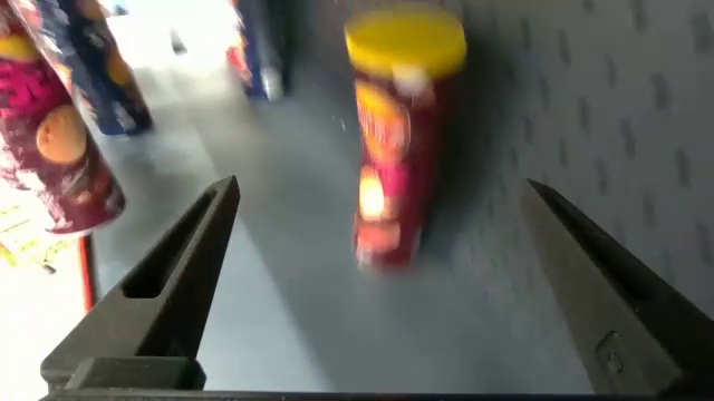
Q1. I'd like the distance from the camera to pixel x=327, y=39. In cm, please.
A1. ~42.1cm.

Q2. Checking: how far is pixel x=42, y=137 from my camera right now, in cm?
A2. ~25.5cm.

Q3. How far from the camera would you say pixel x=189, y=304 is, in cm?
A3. ~8.5cm.

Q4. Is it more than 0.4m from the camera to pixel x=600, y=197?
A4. No.

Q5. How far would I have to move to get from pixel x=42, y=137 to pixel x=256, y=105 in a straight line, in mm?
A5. ~297mm.

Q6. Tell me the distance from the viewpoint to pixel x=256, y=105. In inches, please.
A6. ~20.7in.

